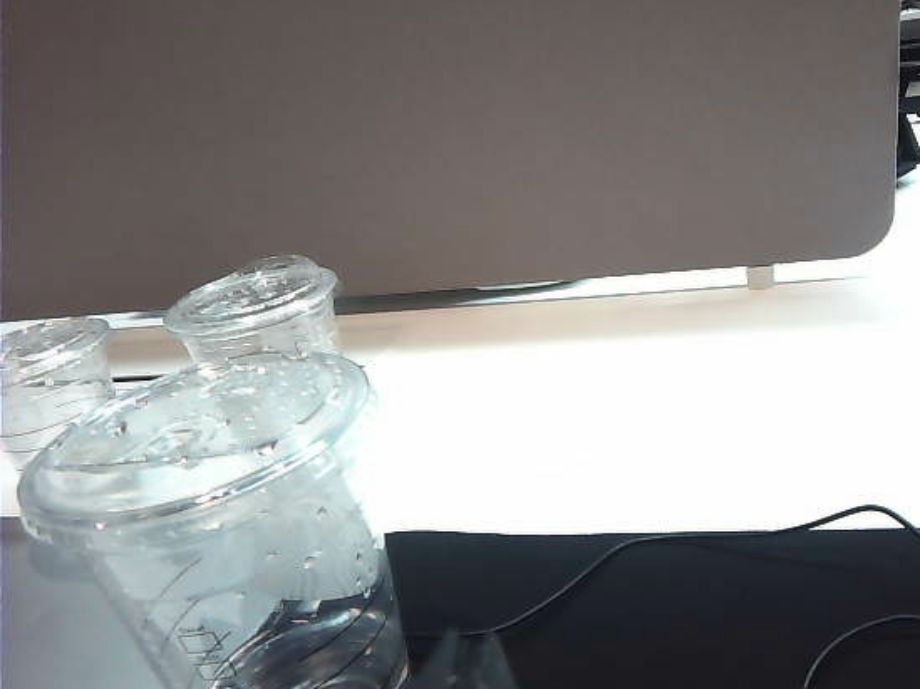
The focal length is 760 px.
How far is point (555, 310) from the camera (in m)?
0.677
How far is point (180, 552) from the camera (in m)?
0.192
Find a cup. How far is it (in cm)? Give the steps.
Location: (273, 305)
Endpoints: (167, 313), (333, 303)
Span in the image = sqrt((333 - 167)^2 + (313 - 303)^2) = 166 px
Actual span ≈ 9.2 cm
Depth = focal length * actual span / span in the image = 760 * 9.2 / 166 = 42.1 cm
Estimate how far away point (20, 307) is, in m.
0.812
